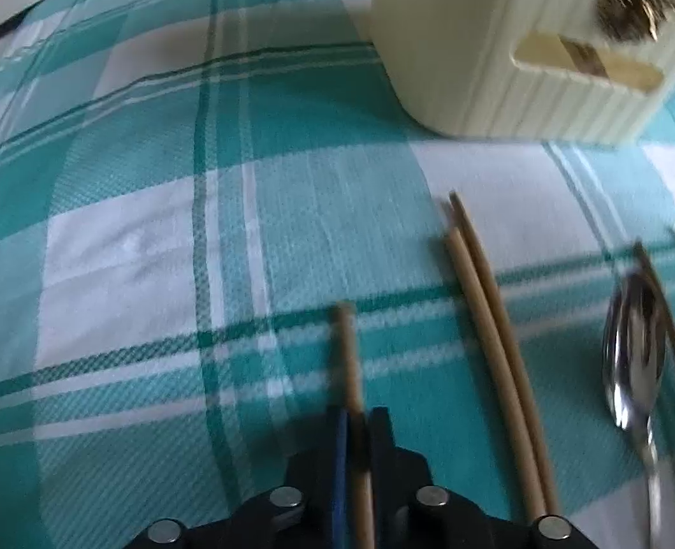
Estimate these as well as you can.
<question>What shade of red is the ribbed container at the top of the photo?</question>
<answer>It's cream, not red.</answer>
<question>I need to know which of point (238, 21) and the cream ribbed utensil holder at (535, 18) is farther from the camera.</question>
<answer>Point (238, 21)</answer>
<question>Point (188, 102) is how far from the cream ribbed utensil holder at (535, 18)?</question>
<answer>171 mm</answer>
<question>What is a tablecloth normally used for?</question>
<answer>Covering and protecting a table</answer>
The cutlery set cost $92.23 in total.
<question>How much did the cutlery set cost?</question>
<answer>$92.23</answer>
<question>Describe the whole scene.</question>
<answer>A robot gripper reaches over a table covered with a checked cloth, with a thin wooden stick between its dark jaws. More sticks and a shiny metal utensil lie to the right. A ribbed plastic container stands at the back.</answer>
